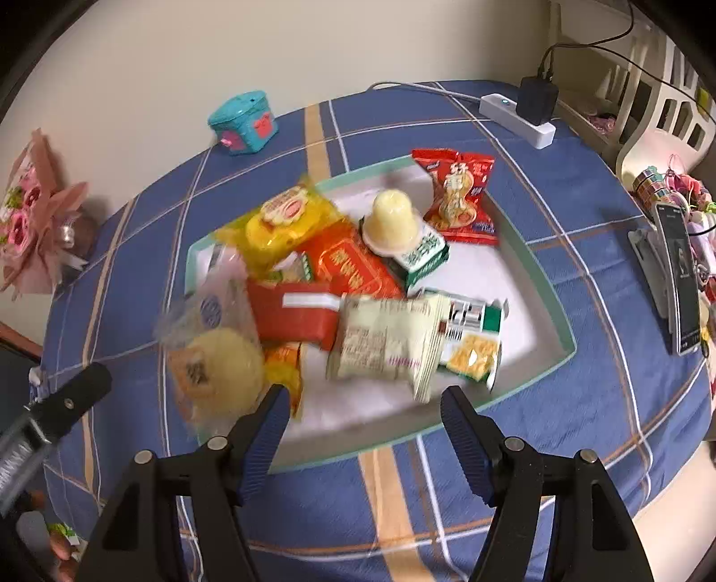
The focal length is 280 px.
camera to point x=546, y=167 longer than camera to point x=315, y=339? Reply YES or NO.
YES
Please estimate how far point x=420, y=468 lies from point x=434, y=525. (Unit: centimetres) No need to be exact.
5 cm
Give the depth of point x=420, y=468 relative to the camera. (Unit: centimetres) No need to be exact.
17 cm
need distance point x=315, y=339 to point x=428, y=524
(Unit: centimetres) No need to be exact.
16 cm
Find which of point x=299, y=118 and point x=428, y=524 lies farther from the camera.
point x=299, y=118
How far from the camera would you say point x=434, y=525 is (centimetres)? No need to be exact.
15 cm
Under 10 cm from the camera, point x=449, y=348? Reply YES or NO.
NO
